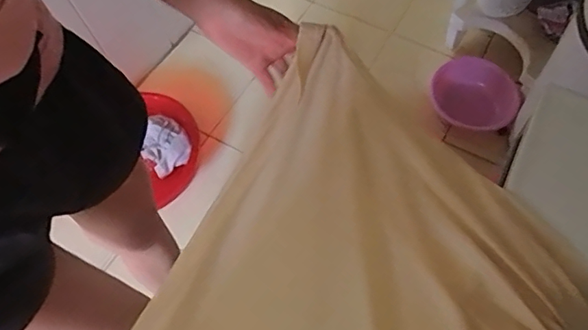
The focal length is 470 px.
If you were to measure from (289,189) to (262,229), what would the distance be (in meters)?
0.04

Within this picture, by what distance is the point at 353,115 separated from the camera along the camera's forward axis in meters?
0.41

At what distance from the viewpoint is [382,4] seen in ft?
5.39

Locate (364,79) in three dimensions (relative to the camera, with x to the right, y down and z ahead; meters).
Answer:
(0.066, -0.079, 0.423)

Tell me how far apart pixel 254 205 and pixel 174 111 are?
971mm

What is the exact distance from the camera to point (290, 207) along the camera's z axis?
418mm

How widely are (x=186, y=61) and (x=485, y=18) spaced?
92.3 cm

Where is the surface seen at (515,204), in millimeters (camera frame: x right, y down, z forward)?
(180, 32, 369)

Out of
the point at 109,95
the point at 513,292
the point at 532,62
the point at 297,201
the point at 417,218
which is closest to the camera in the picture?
the point at 513,292

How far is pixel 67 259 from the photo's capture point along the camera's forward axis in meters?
0.63

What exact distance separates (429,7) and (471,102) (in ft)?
1.25

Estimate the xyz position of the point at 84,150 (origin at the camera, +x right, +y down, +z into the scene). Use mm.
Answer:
(-213, -17, 519)

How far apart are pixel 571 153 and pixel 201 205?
101.8cm

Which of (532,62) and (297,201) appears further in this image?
(532,62)

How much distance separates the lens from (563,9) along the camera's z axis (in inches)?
49.20

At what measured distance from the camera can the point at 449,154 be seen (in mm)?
389

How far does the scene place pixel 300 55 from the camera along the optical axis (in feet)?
1.41

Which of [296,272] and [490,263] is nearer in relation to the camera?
[490,263]

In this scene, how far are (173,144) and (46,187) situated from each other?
0.85 meters

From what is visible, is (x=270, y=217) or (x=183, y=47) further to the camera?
(x=183, y=47)

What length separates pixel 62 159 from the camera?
49.2 cm

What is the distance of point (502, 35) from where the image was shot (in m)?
1.31

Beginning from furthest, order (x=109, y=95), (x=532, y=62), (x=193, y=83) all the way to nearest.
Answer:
(x=193, y=83)
(x=532, y=62)
(x=109, y=95)
